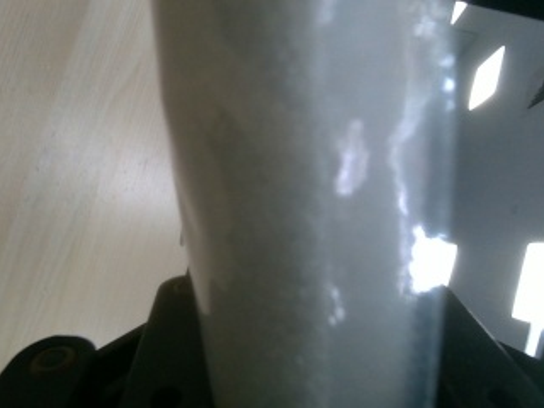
what is distance of the surface at 509,242 to the camera
A) 4993 millimetres
B) 2510 millimetres

B

Say whether the surface at 82,235 is located less than 350 millimetres from the camera that shot this.
A) No
B) Yes

B

Tell me how far into the scene the surface at 2,354 sits, measured from the camera.
A) 203 millimetres
B) 121 millimetres

A

What's the depth of the surface at 34,29 in this frame?
A) 170 millimetres
B) 328 millimetres

A

Depth to the surface at 29,70, please.
A) 748 millimetres
B) 282 millimetres
C) 173 millimetres
D) 459 millimetres

C

From where the camera sits, does the surface at 521,123 lie nearer than the surface at 12,116?
A) No
B) Yes

A

